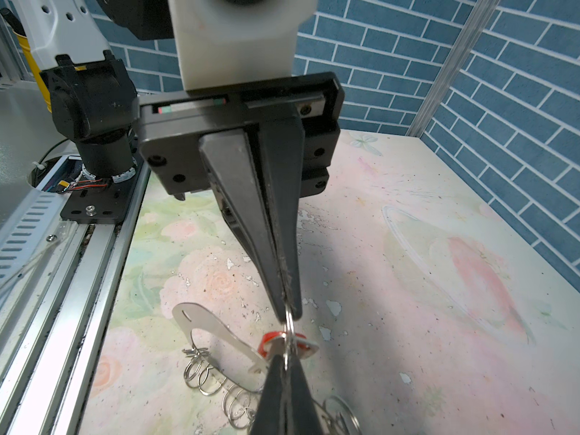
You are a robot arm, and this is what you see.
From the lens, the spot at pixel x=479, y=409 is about 26.6 centimetres away.
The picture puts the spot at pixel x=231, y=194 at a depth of 10.5 centimetres.
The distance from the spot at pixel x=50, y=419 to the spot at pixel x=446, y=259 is 52.1 centimetres.
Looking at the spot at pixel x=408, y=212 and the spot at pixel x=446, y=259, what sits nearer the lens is the spot at pixel x=446, y=259.
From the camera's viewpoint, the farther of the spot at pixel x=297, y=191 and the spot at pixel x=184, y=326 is the spot at pixel x=184, y=326.
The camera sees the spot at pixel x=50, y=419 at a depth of 18.3 centimetres.
